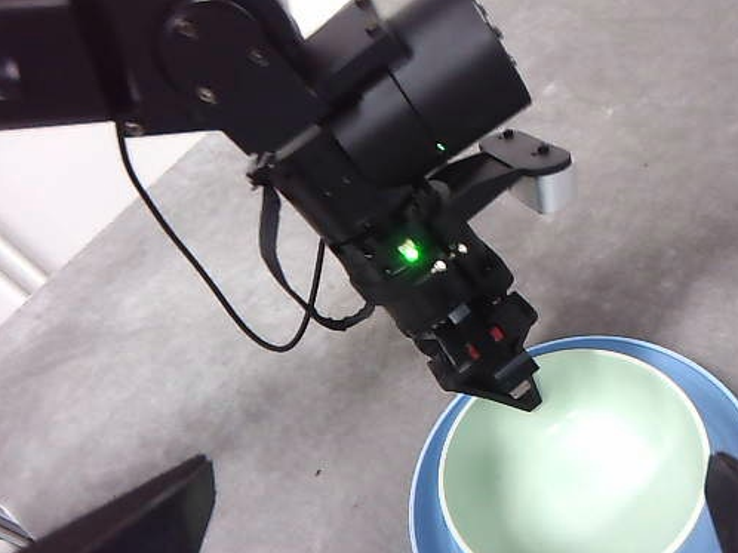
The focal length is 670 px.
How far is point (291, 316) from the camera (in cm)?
57.2
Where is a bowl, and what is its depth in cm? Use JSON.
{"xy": [574, 495], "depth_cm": 37.4}
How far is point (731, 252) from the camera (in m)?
0.463
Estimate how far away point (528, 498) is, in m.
0.378
